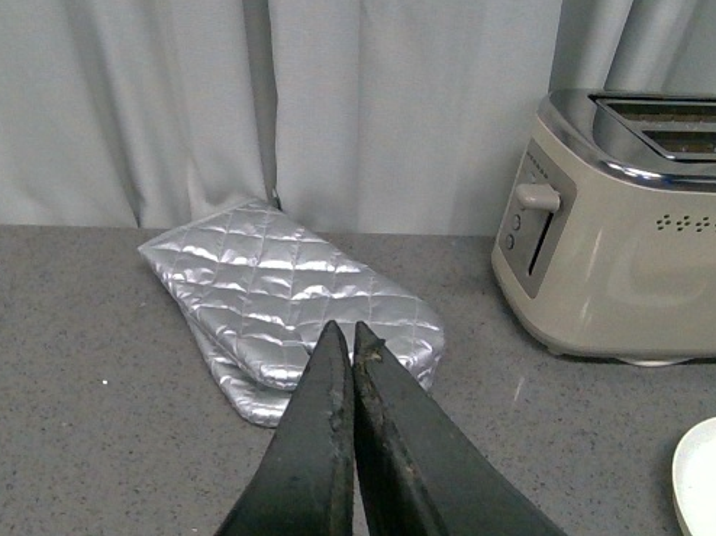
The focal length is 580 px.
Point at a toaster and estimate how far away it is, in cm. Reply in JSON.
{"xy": [619, 251], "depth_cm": 42.3}
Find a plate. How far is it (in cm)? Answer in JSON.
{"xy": [709, 464], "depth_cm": 40.2}
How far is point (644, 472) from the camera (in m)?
0.40
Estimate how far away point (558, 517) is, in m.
0.37
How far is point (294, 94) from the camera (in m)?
0.55
